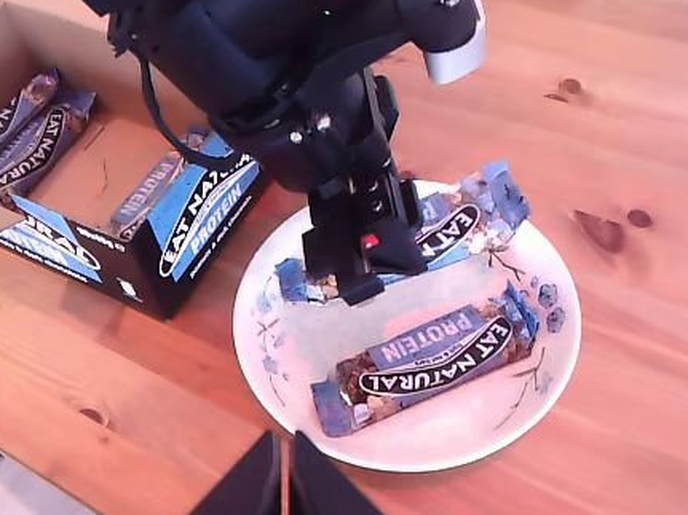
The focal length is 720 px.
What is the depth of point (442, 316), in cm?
41.8
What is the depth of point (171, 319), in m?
0.474
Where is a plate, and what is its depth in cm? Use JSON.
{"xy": [291, 345], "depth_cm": 43.7}
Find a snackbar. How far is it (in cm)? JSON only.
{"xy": [470, 342], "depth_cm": 40.1}
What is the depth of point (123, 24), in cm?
25.7
